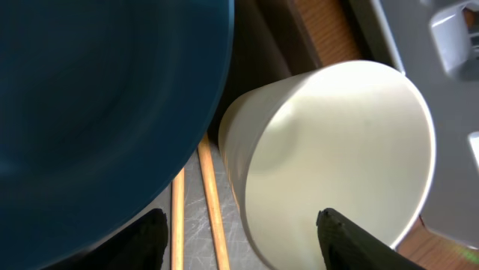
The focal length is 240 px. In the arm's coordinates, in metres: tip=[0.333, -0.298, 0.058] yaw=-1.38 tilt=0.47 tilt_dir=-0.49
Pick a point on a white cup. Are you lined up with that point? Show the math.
White cup: pixel (326, 138)
Where the gripper would land: (238, 221)
Offset right in the image ≈ 0.057 m
Offset up in the image ≈ 0.030 m
Image right, in the arm's axes = (cos(yaw), sin(yaw)) = (cos(-1.38), sin(-1.38)) = (0.190, -0.982)
Image up, in the arm's axes = (-sin(yaw), cos(yaw)) = (0.982, 0.190)
Move = offset right * image right + offset up * image up = 0.057 * (0.190, -0.982) + 0.030 * (0.982, 0.190) = (0.040, -0.050) m
Target = tip + move = (0.333, -0.298) + (0.040, -0.050) = (0.373, -0.348) m
Length of the move = sqrt(0.040^2 + (-0.050)^2) = 0.064 m
Lined up (within 0.02 m)? 0.064 >= 0.02, so no
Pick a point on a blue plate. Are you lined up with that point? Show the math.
Blue plate: pixel (114, 64)
Where the gripper would land: (238, 221)
Offset right in the image ≈ -0.052 m
Offset up in the image ≈ 0.067 m
Image right, in the arm's axes = (cos(yaw), sin(yaw)) = (cos(-1.38), sin(-1.38)) = (0.190, -0.982)
Image up, in the arm's axes = (-sin(yaw), cos(yaw)) = (0.982, 0.190)
Move = offset right * image right + offset up * image up = -0.052 * (0.190, -0.982) + 0.067 * (0.982, 0.190) = (0.056, 0.064) m
Target = tip + move = (0.333, -0.298) + (0.056, 0.064) = (0.389, -0.234) m
Length of the move = sqrt(0.056^2 + 0.064^2) = 0.085 m
Lined up (within 0.02 m)? 0.085 >= 0.02, so no
